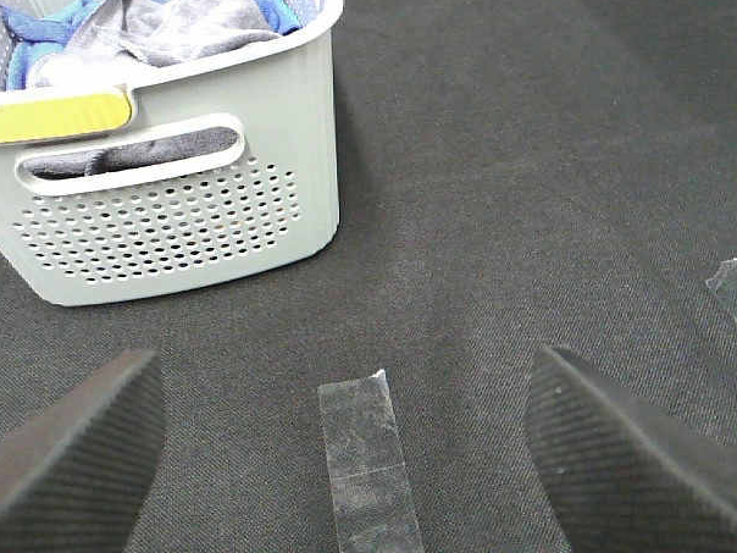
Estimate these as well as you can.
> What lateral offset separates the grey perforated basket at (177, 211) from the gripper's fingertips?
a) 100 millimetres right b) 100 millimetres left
b)
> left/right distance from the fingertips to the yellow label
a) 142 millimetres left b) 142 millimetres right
a)
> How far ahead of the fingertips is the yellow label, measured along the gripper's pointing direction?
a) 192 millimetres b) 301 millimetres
a)
